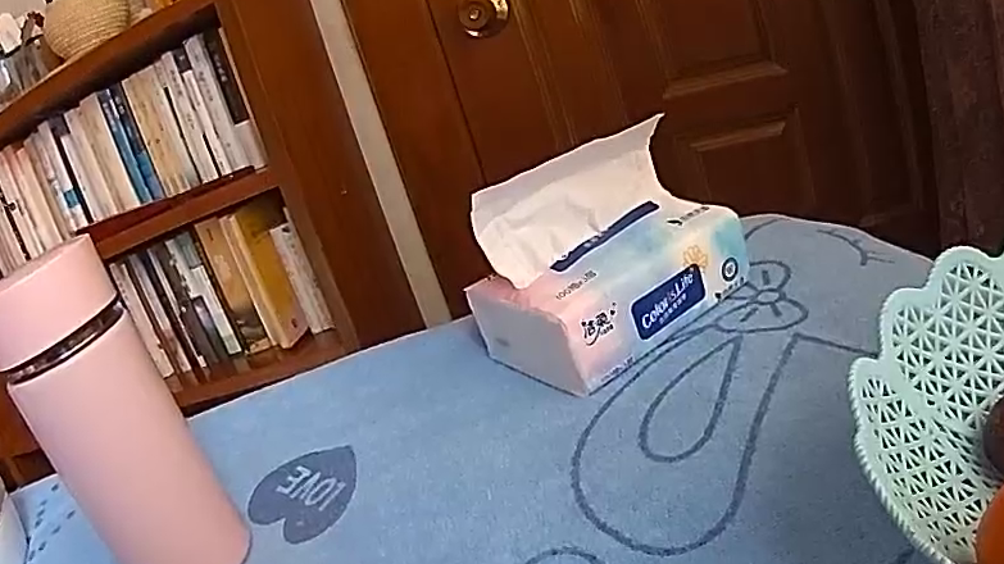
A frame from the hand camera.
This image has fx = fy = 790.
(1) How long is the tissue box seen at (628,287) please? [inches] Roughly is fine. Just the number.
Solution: 6
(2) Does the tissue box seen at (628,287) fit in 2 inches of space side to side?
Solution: no
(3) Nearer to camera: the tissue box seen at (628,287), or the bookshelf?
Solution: tissue box
